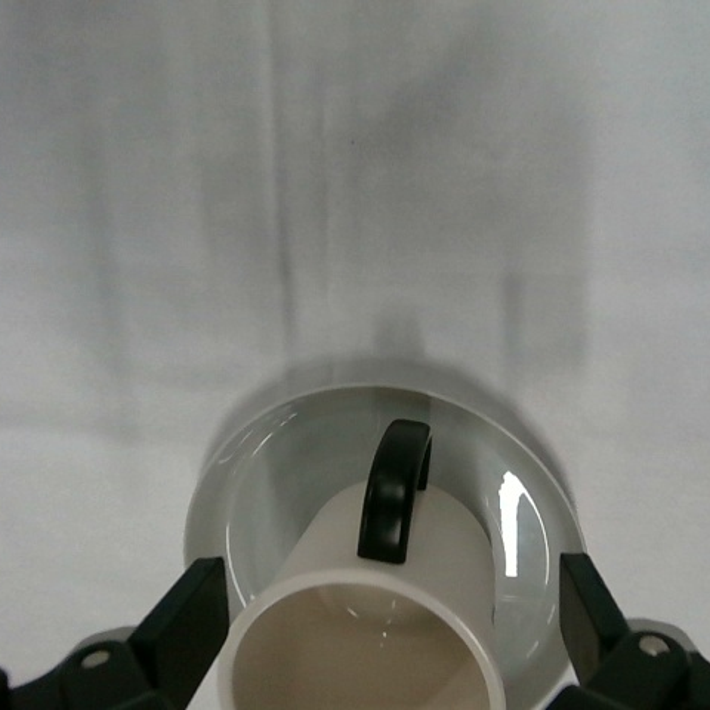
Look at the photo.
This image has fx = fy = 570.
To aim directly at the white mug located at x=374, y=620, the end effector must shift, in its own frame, down.
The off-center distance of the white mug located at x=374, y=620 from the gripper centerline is 1.4cm left.
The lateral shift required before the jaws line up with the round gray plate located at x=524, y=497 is 5.2cm right.
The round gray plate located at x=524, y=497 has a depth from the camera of 25.1cm.
